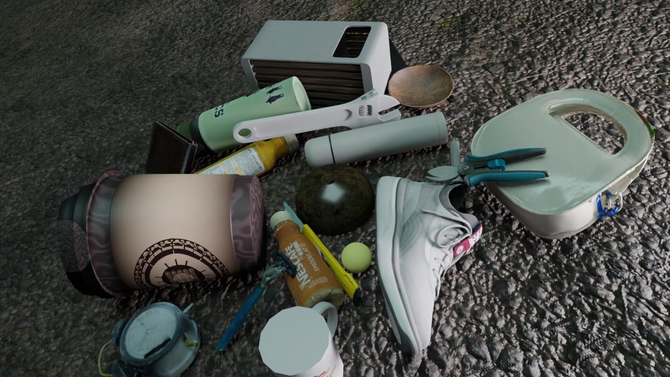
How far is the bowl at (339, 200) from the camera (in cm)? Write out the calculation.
Edge pixels: (295, 200), (375, 200)
Physical span parallel to the image plane ≈ 11.8 cm
Span in pixels = 375 − 295 = 80 px
Focal length ≈ 480 px
Depth = focal length × physical span / span in pixels = 480 × 11.8 / 80 = 70.8 cm
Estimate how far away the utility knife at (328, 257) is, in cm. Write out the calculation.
Edge pixels: (286, 201), (359, 302)
Physical span parallel to the image plane ≈ 17.1 cm
Span in pixels = √((359 − 286)² + (302 − 201)²) = 125 px
Depth = focal length × physical span / span in pixels = 480 × 17.1 / 125 = 65.7 cm
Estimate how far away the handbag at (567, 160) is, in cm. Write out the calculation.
Edge pixels: (470, 147), (652, 147)
Physical span parallel to the image plane ≈ 24.2 cm
Span in pixels = 652 − 470 = 182 px
Depth = focal length × physical span / span in pixels = 480 × 24.2 / 182 = 63.8 cm
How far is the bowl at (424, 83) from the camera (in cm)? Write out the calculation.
Edge pixels: (387, 87), (453, 87)
Physical span parallel to the image plane ≈ 11.7 cm
Span in pixels = 453 − 387 = 66 px
Depth = focal length × physical span / span in pixels = 480 × 11.7 / 66 = 85.1 cm
